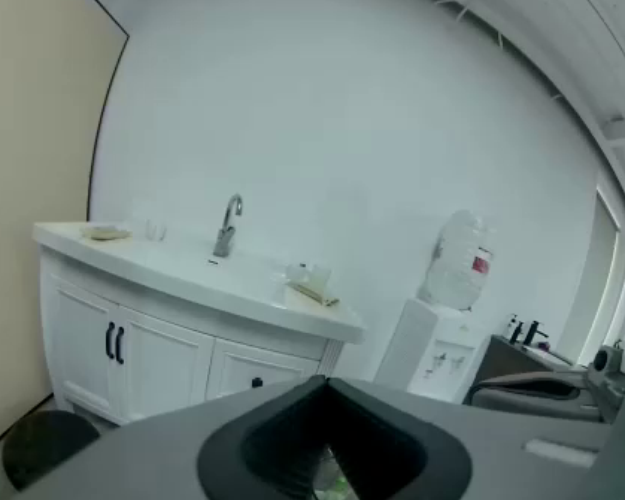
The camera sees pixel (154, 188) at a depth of 875 mm.
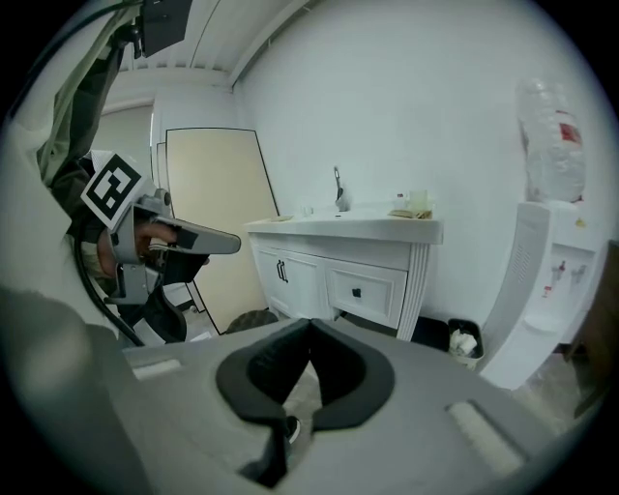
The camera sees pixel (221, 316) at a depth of 905 mm.
